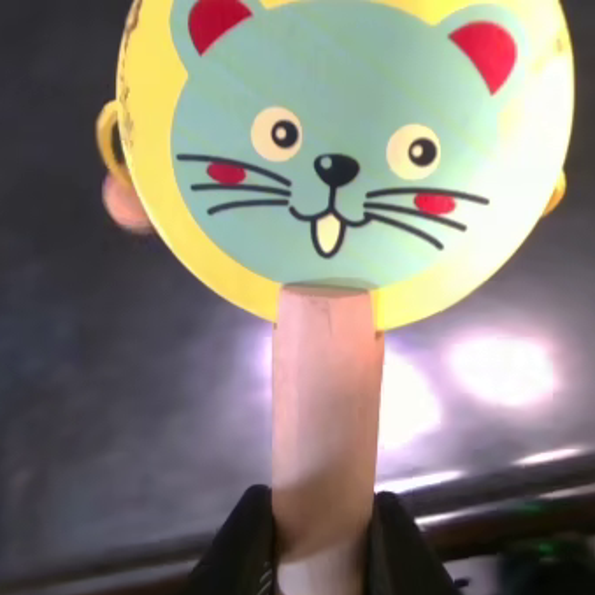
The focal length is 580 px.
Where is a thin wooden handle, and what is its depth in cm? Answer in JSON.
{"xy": [325, 336], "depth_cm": 7.8}
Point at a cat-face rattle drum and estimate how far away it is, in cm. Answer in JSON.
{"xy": [244, 114], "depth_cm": 7.2}
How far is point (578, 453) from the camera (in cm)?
33.3
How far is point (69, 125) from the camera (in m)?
0.316
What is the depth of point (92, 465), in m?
0.344
